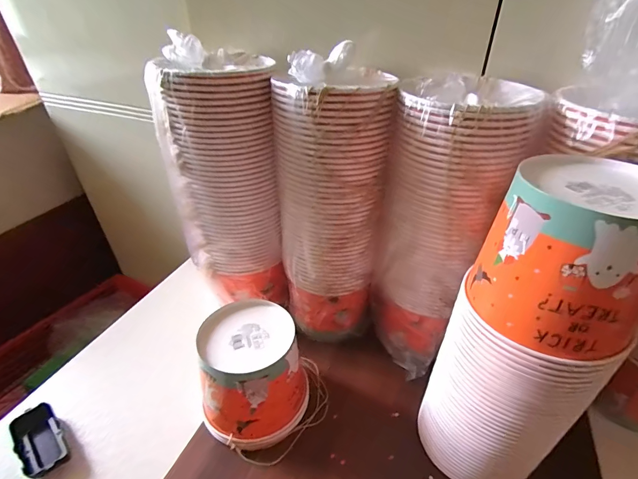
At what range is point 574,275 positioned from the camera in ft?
0.877

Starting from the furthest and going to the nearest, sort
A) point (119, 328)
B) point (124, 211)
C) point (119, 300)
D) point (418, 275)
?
point (124, 211)
point (119, 300)
point (119, 328)
point (418, 275)

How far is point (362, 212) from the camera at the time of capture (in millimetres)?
513

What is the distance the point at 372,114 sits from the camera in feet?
1.458

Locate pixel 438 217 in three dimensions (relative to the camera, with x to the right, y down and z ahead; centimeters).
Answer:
(15.2, -2.7, 44.2)

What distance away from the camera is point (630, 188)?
0.296m

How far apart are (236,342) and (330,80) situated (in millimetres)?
376

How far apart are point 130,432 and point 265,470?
21.7cm

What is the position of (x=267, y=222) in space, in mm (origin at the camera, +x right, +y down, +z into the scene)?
(-86, -28, 610)

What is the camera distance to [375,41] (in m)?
0.821

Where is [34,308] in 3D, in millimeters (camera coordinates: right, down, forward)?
(-992, 246, 1261)

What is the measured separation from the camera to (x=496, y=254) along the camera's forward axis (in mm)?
324

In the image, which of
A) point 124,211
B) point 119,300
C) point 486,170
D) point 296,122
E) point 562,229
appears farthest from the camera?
point 124,211

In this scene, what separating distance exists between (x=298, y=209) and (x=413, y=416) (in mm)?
369

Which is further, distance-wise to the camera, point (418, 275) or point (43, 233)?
point (43, 233)

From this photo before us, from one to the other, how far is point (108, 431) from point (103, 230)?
3.212 ft

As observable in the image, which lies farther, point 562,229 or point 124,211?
point 124,211

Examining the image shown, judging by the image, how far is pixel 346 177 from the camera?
18.80 inches

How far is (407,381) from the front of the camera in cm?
58.3

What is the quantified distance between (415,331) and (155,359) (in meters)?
0.483

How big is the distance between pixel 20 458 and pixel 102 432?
0.093 m

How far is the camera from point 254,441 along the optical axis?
1.577 ft

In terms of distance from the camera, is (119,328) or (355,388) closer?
(355,388)
